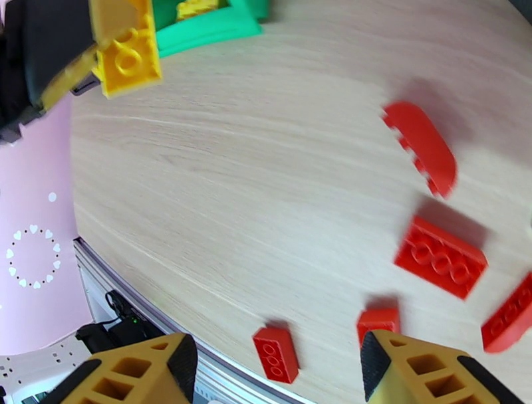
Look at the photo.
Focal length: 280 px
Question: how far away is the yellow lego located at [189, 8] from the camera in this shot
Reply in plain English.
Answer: 19.2 centimeters or so.

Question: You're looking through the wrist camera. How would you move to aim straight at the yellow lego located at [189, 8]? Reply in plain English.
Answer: 8.0 centimeters to the left and 15.9 centimeters up.

